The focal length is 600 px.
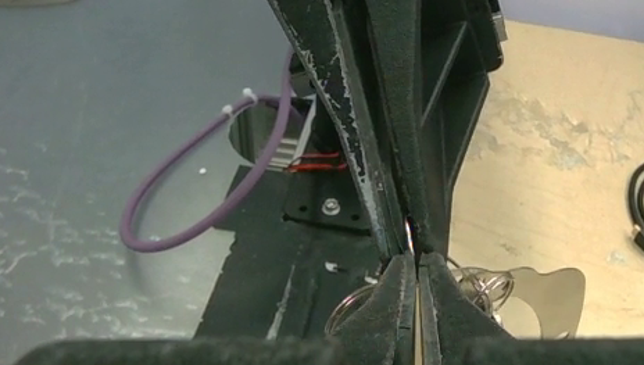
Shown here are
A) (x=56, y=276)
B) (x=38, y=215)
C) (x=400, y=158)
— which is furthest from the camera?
(x=38, y=215)

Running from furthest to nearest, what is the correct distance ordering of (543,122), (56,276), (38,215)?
(543,122) > (38,215) > (56,276)

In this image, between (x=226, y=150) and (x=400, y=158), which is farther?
(x=226, y=150)

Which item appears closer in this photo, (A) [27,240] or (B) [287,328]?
(B) [287,328]

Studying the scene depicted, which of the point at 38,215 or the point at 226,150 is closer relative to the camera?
the point at 38,215

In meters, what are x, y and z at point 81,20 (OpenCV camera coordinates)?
(-0.240, -0.166, 0.648)

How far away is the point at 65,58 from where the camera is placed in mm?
603

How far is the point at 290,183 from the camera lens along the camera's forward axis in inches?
19.40

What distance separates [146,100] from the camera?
0.563 meters

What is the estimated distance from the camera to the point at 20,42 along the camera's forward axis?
2.032ft

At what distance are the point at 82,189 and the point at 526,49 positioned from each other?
0.463 metres

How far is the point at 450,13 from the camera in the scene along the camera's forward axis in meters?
0.183

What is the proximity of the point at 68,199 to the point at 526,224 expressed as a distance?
13.81 inches

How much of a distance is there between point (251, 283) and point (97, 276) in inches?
3.99

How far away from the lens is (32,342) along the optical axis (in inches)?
16.02

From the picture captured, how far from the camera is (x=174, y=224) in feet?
1.539

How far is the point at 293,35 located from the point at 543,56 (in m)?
0.552

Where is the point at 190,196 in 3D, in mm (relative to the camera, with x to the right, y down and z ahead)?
(-97, 10, 487)

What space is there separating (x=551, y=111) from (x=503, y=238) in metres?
0.178

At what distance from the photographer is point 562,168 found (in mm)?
519

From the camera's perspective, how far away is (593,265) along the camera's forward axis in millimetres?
446

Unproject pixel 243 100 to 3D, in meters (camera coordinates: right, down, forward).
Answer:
(-0.068, -0.074, 0.559)
